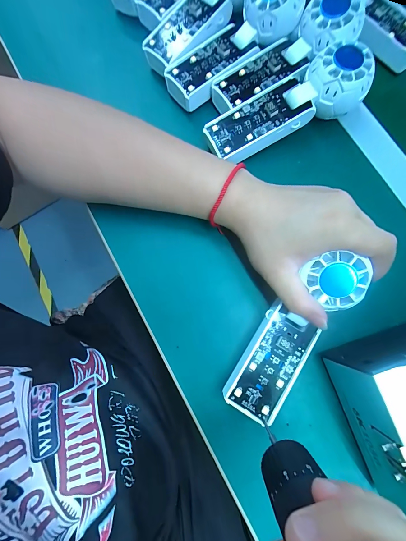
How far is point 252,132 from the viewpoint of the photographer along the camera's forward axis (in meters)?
0.249

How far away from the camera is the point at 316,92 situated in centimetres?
24.6

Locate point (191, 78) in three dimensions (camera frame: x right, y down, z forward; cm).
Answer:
(-1.2, -20.5, 26.7)

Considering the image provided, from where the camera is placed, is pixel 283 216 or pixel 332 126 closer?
pixel 283 216

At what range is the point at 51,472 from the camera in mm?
213

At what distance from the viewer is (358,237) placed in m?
0.184

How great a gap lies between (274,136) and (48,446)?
1.170ft

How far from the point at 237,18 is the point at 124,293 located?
379 mm

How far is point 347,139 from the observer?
295 millimetres

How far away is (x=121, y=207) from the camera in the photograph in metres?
0.260

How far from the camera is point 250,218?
204 millimetres

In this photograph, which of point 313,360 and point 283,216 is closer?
point 283,216

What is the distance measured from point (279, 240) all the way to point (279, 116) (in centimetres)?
14.0

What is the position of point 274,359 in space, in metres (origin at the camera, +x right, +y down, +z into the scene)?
(0.063, 0.077, 0.219)

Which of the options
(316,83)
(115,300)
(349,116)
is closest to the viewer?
(316,83)

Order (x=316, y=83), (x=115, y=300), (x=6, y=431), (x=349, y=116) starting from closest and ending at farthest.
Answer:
(x=6, y=431) < (x=316, y=83) < (x=349, y=116) < (x=115, y=300)

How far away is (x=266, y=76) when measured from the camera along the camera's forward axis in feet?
0.876

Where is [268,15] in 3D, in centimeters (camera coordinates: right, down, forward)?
(6.7, -26.2, 25.7)

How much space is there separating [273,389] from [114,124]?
27.5cm

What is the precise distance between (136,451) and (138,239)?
23.0 centimetres

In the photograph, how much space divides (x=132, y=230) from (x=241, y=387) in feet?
0.634

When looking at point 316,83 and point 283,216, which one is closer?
point 283,216

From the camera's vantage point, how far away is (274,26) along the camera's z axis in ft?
0.867
